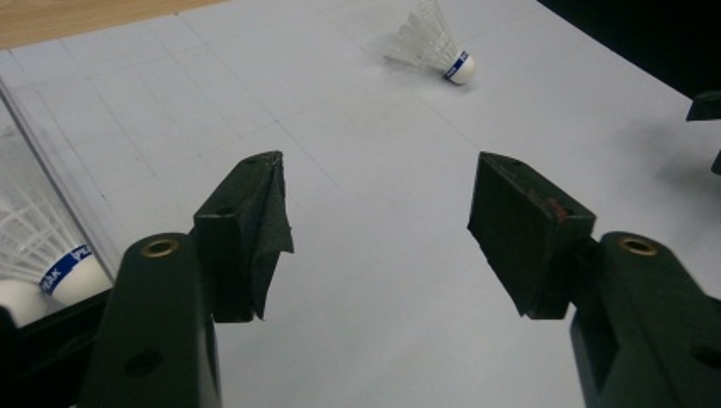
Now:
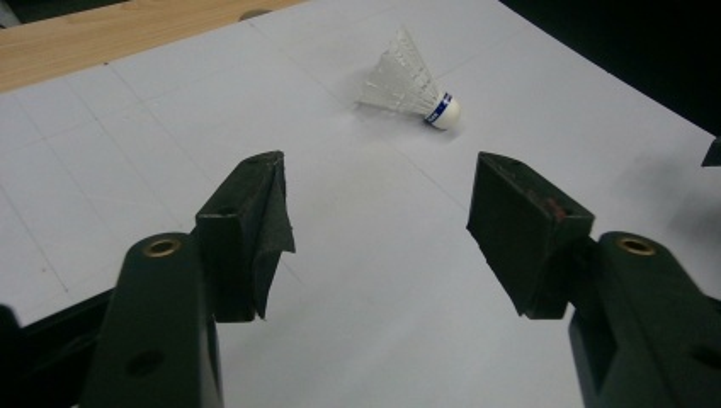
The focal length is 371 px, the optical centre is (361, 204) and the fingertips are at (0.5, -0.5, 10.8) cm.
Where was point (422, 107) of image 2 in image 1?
[442, 64]
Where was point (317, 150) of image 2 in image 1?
[350, 92]
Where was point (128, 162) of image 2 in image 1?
[197, 88]
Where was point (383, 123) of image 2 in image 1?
[408, 76]
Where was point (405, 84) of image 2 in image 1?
[428, 44]
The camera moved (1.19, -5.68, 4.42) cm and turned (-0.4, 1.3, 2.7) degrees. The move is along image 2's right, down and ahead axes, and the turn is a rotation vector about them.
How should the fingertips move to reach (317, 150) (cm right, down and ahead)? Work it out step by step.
In image 1: (350, 92)
Lens distortion: small
With the camera's turn undone = (350, 92) rotated by (0.4, -1.3, -2.7) degrees = (336, 90)
Disparity in y = 90 - 150 = -60 px
Pixels from centre = 90 - 204 = -114 px
Depth = (focal length * move down - pixels from centre * move ahead) / disparity = (371 * (-5.68) - (-114) * 4.42) / (-60) = (-2107.28 - (-503.88)) / (-60) = -1603.4 / (-60) = 26.7 cm
Right of the camera = (x - centre x) * depth / focal length = (317 - 361) * 26.7 / 371 = -3.2 cm
Down from the camera = (y - centre y) * depth / focal length = (150 - 204) * 26.7 / 371 = -3.9 cm
From the fingertips = (right, down, depth) - fingertips = (-3.2, -3.9, 26.7) - (0.5, -0.5, 10.8) = (-3.7, -3.4, 15.9) cm
Between the fingers? no
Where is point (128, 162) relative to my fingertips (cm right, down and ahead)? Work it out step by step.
In image 1: (197, 88)
Lens distortion: small
With the camera's turn undone = (197, 88) rotated by (0.4, -1.3, -2.7) degrees = (181, 92)
Disparity in y = 92 - 162 = -70 px
Pixels from centre = 92 - 204 = -112 px
Depth = (focal length * move down - pixels from centre * move ahead) / disparity = (371 * (-5.68) - (-112) * 4.42) / (-70) = (-2107.28 - (-495.04)) / (-70) = -1612.24 / (-70) = 23.0 cm
Right of the camera ≈ -14.6 cm
Down from the camera ≈ -2.7 cm
From the fingertips = (right, down, depth) - fingertips = (-14.6, -2.7, 23.0) - (0.5, -0.5, 10.8) = (-15.1, -2.2, 12.2) cm
Between the fingers? no
